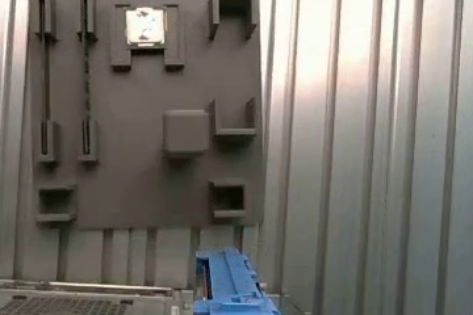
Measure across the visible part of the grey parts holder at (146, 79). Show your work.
Actual span ~ 20.1 cm
Edges: (32, 107), (260, 107)
Span in the image = 260 - 32 = 228 px
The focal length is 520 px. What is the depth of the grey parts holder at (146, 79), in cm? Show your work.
Depth = focal length * actual span / span in the image = 520 * 20.1 / 228 = 45.8 cm
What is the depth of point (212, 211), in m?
0.477
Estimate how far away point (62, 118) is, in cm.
46.4
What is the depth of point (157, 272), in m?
0.478
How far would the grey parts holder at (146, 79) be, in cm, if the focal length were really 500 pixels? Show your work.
Depth = focal length * actual span / span in the image = 500 * 20.1 / 228 = 44.1 cm
